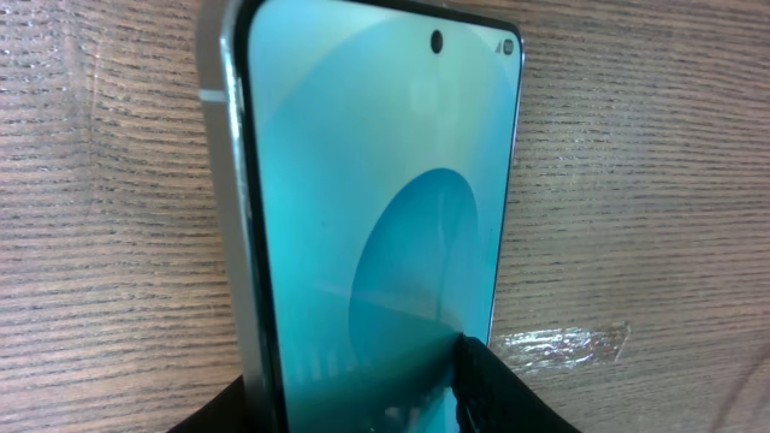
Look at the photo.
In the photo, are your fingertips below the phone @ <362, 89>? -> Yes.
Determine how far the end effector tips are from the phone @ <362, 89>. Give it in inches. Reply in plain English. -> From the fingertips, the distance to the phone @ <362, 89> comes to 2.5 in.
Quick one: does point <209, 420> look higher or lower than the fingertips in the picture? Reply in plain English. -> Point <209, 420> is lower in the picture.
